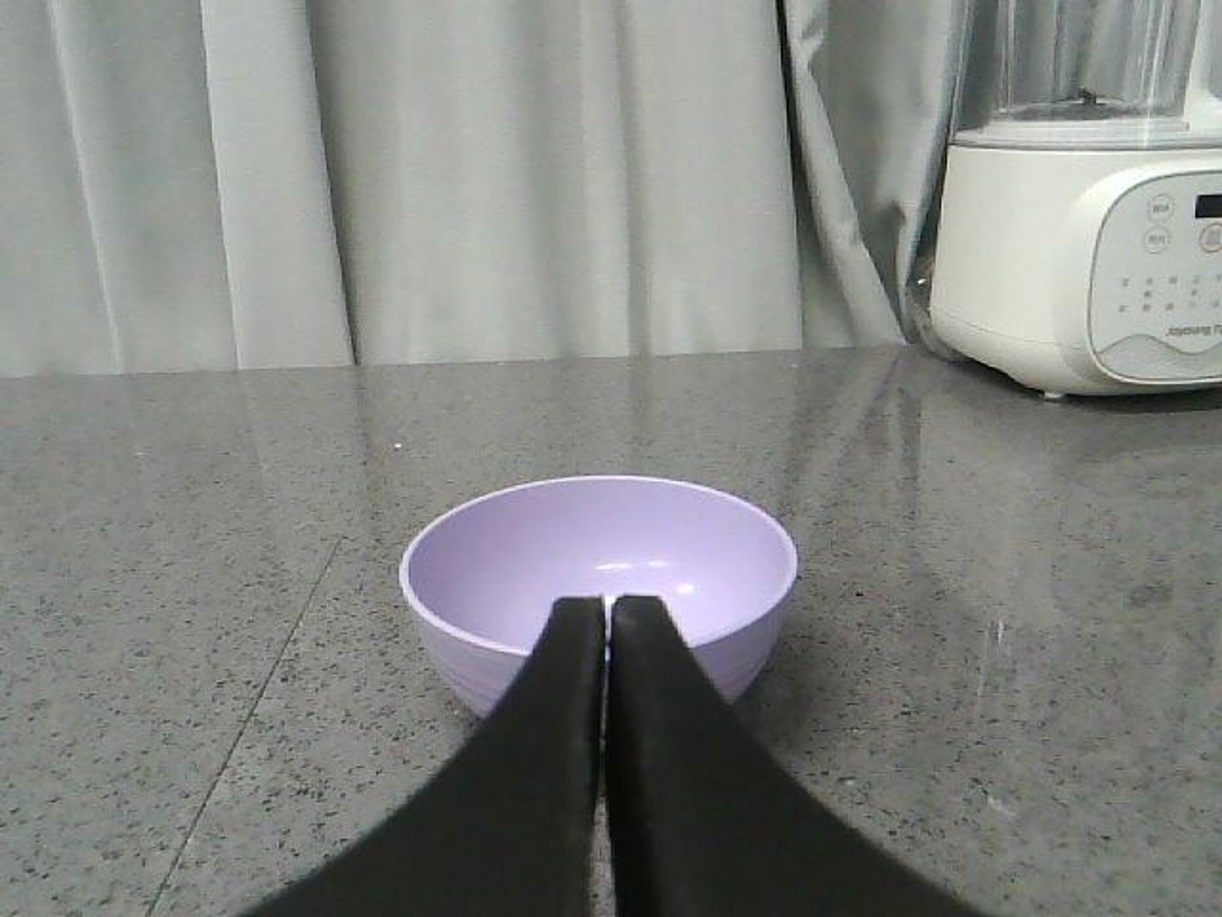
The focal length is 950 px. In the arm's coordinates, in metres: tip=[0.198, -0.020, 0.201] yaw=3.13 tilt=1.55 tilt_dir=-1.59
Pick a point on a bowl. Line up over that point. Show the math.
Bowl: pixel (573, 554)
Going straight down, the gripper lands: below the picture
Offset right in the picture ≈ -0.008 m
Offset up in the picture ≈ 0.233 m
Picture right, in the arm's axes = (cos(yaw), sin(yaw)) = (cos(3.13), sin(3.13)) = (-1.000, 0.012)
Picture up, in the arm's axes = (-sin(yaw), cos(yaw)) = (-0.012, -1.000)
Move = offset right * picture right + offset up * picture up = -0.008 * (-1.000, 0.012) + 0.233 * (-0.012, -1.000) = (0.005, -0.233) m
New position = tip + move = (0.198, -0.020) + (0.005, -0.233) = (0.203, -0.253) m
Distance to move = sqrt(0.005^2 + (-0.233)^2) = 0.233 m
Lined up to begin with (within 0.02 m)? 0.233 >= 0.02, so no
